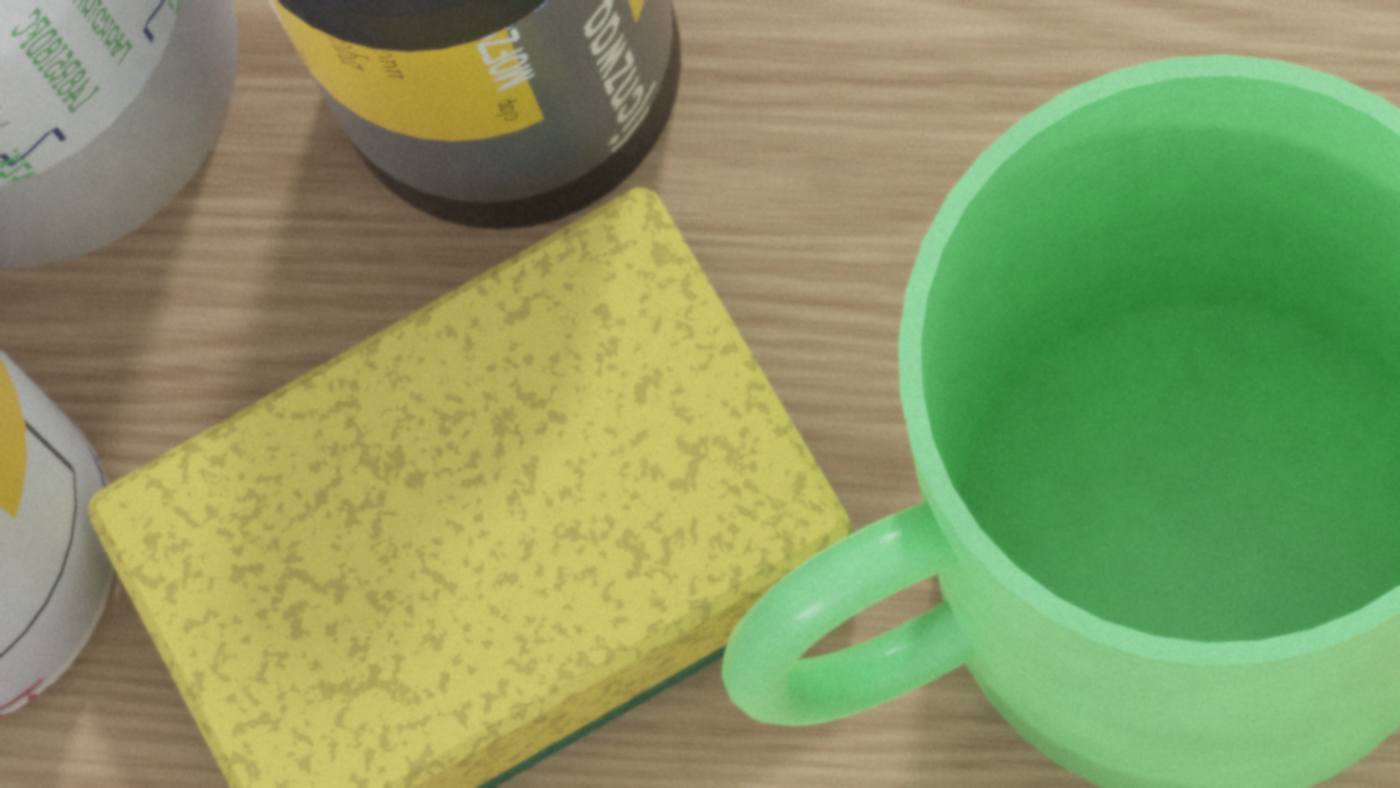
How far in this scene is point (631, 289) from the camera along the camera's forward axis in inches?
24.25

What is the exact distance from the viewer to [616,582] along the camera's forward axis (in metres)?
0.60

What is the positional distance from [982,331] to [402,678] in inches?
4.18

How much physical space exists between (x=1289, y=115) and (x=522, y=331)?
0.14 m

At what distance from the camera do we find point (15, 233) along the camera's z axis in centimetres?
64.5

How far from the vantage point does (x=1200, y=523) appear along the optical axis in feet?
2.04

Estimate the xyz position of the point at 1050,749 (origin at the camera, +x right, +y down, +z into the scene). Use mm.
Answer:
(56, 57, 611)

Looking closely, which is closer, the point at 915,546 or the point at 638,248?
the point at 915,546

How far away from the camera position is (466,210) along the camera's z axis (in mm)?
646

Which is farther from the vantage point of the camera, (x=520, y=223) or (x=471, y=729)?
(x=520, y=223)

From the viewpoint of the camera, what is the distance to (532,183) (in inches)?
24.96

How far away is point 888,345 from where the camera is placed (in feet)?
2.10

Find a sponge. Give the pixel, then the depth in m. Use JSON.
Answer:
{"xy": [475, 523], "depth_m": 0.608}

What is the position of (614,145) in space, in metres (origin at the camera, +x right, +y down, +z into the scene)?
(-0.014, -0.041, 0.638)

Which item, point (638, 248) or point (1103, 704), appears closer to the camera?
point (1103, 704)

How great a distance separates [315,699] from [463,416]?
0.167 ft

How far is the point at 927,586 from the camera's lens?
2.065 feet

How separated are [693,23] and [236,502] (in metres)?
0.12
